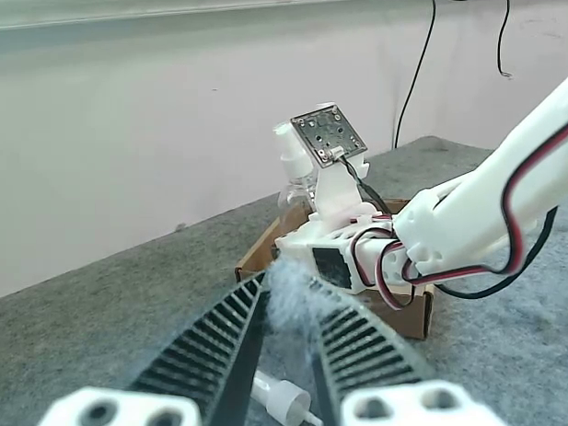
point (560, 276) depth from viewpoint (cm)	34.2
depth reading for point (189, 192) (cm)	50.5
point (365, 214)/point (263, 267) farther from lens	point (263, 267)
range point (5, 7) to point (500, 304) (cm)	46.9
measured depth of point (5, 7) (cm)	34.8
camera range to point (500, 304) (cm)	32.0
true distance point (365, 214) to point (189, 192) (cm)	29.0
point (124, 328) distance from viewpoint (cm)	34.9
